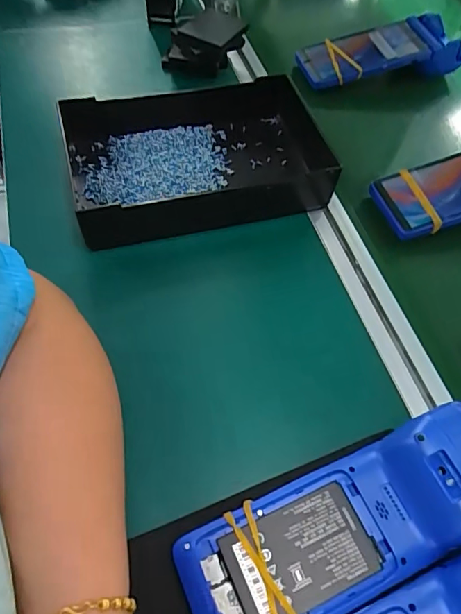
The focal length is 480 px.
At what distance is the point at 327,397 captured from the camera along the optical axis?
406 mm

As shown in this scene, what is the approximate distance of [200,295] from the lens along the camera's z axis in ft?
1.440

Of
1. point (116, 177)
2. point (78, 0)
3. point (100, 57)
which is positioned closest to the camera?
point (116, 177)

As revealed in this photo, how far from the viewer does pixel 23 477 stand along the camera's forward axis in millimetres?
277

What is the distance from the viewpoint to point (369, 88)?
26.45 inches

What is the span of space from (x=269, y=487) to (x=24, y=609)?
6.38 inches

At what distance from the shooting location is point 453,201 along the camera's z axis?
504 mm

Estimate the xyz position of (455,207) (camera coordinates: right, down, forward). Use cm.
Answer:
(23.3, -10.3, 49.3)

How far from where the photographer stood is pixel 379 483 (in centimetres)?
32.6

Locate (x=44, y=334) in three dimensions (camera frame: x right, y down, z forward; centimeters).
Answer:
(-12.3, 1.8, 31.5)

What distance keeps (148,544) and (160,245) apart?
0.862 ft

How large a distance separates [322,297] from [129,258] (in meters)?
0.187

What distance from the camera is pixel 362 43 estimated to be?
26.46 inches

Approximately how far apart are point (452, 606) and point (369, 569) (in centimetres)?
5.1

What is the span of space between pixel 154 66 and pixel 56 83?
0.131 metres

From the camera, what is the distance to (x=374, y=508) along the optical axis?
31.6 centimetres

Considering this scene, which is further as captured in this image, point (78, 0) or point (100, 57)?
point (78, 0)

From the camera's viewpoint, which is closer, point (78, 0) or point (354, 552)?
point (354, 552)

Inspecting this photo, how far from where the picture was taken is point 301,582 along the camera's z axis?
29.4cm

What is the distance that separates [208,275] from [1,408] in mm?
221

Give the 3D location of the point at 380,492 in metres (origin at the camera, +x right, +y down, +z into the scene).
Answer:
(0.101, 0.125, 0.322)

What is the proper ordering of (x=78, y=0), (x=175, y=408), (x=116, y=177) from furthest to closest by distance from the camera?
(x=78, y=0) → (x=116, y=177) → (x=175, y=408)
